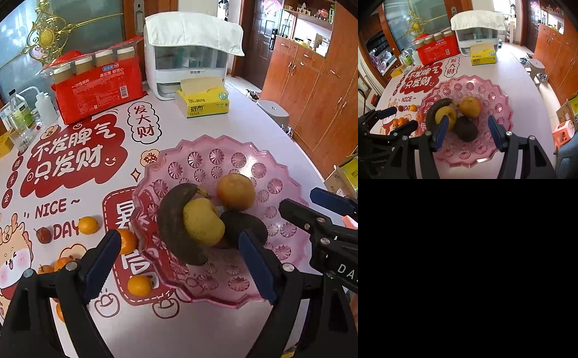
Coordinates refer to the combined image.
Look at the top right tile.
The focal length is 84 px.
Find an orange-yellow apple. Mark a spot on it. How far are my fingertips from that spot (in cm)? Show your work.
Where the fingertips would meet: pixel (468, 118), depth ≈ 12.9 cm
Orange-yellow apple: pixel (470, 107), depth ≈ 21.8 cm
Forward = object depth - fingertip depth = 21.8 - 12.9 = 8.9 cm
Right of the fingertips ≈ 0.6 cm
Down from the fingertips ≈ -0.3 cm
Straight-line distance = √(forward² + right² + down²) = √(8.9² + 0.6² + (-0.3)²) = 8.9 cm
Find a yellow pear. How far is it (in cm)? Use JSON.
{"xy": [443, 111], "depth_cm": 21.9}
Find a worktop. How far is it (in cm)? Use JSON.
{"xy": [513, 76], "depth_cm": 34.6}
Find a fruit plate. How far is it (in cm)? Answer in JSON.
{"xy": [497, 94], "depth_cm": 23.8}
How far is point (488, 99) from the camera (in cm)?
25.9
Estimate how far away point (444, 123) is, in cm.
9.6
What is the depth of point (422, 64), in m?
0.577
